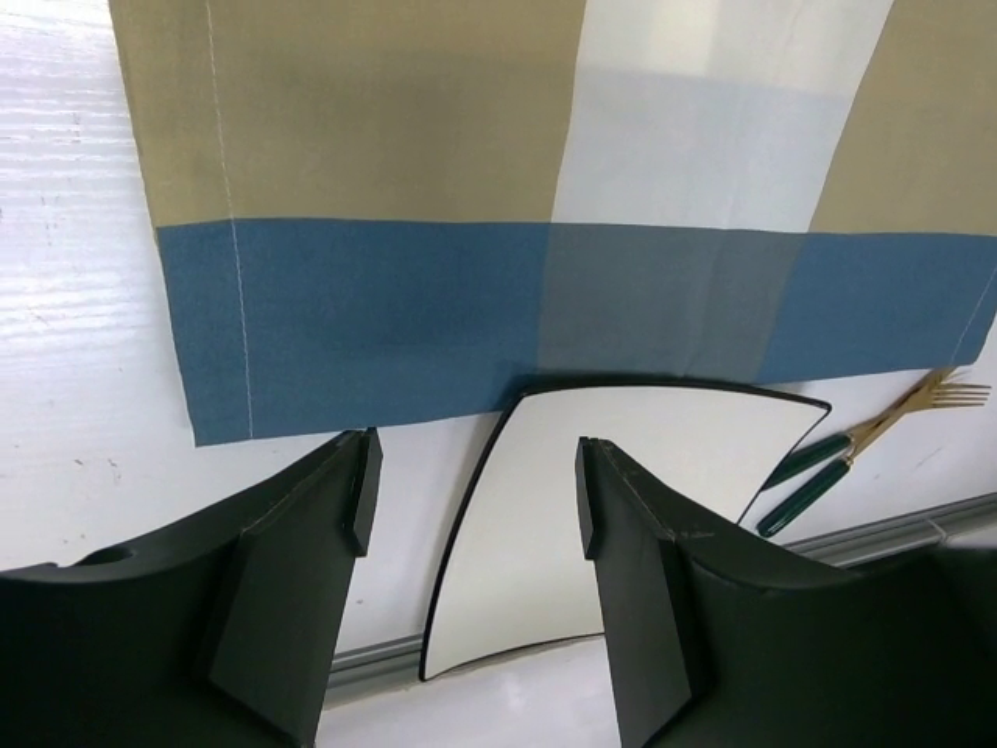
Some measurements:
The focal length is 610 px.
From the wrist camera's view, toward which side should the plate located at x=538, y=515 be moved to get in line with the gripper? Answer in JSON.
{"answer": "left"}
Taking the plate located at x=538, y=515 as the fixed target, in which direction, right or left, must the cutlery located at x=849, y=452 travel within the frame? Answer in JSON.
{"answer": "left"}
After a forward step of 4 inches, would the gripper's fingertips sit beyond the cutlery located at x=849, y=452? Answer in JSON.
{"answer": false}
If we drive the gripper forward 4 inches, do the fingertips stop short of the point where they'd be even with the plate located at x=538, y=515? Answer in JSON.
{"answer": false}
